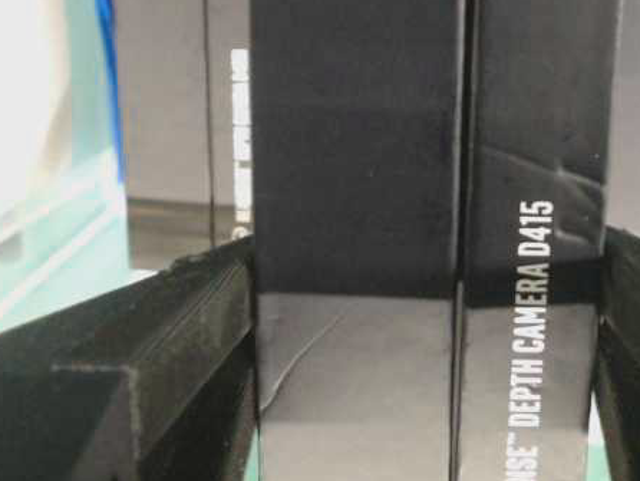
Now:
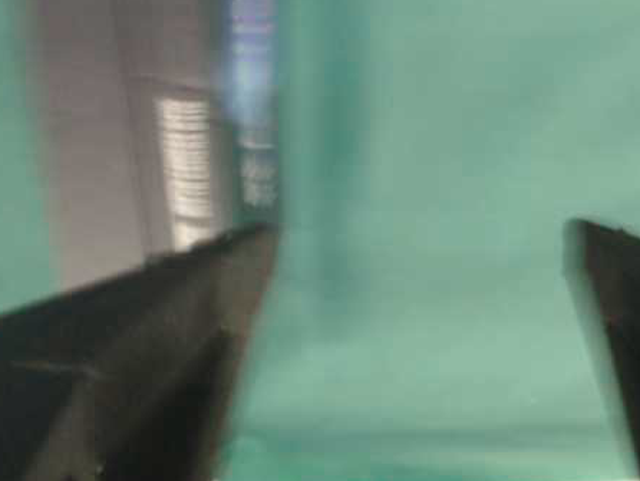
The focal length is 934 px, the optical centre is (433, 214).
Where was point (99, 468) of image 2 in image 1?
on the gripper
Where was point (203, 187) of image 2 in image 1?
out of view
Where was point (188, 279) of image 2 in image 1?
on the gripper
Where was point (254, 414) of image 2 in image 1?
out of view
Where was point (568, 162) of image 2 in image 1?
out of view
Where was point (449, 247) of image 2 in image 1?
out of view
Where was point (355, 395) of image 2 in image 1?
out of view
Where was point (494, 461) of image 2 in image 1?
out of view
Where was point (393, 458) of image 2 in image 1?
out of view
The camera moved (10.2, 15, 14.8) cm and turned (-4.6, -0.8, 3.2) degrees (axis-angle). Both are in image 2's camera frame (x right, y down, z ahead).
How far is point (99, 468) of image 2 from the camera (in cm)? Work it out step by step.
Same point in image 1: it moves with the camera, so can't triangulate
Estimated depth ~ 10.0 cm
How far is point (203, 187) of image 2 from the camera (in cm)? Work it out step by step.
Same point in image 1: out of view, so can't triangulate
Estimated depth ~ 27.8 cm
